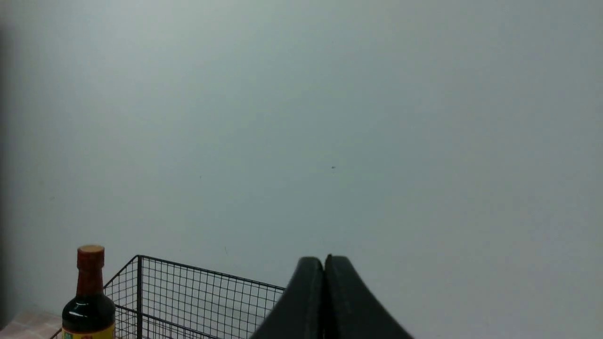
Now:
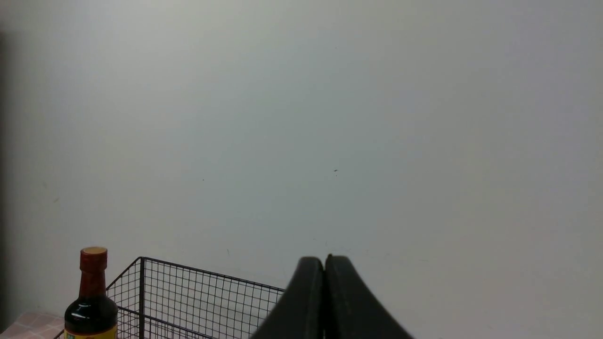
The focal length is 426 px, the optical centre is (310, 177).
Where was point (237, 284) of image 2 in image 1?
[234, 282]
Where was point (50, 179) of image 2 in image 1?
[46, 177]
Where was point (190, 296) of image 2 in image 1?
[188, 294]
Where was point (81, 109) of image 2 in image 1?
[77, 108]
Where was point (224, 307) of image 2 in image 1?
[220, 304]
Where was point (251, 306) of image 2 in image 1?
[249, 304]
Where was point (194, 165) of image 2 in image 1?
[191, 164]
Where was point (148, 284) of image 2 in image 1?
[145, 283]
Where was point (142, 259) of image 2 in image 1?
[139, 257]
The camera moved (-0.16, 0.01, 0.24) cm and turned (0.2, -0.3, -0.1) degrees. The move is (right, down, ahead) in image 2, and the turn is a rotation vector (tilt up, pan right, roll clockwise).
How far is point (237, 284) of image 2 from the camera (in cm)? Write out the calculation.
In image 1: (234, 282)
Lens distortion: small
Without the rotation = (234, 282) rotated by (-0.2, 0.3, 0.1) degrees = (236, 283)
Shift in x = 236 - 237 = -1 px, too small to triangulate
Depth by eye ~ 80.1 cm
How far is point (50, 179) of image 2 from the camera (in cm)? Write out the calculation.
In image 1: (46, 177)
Lens distortion: small
Without the rotation = (46, 177) rotated by (-0.2, 0.3, 0.1) degrees = (49, 178)
Shift in x = 49 - 50 = -1 px, too small to triangulate
Depth by eye ~ 100.6 cm
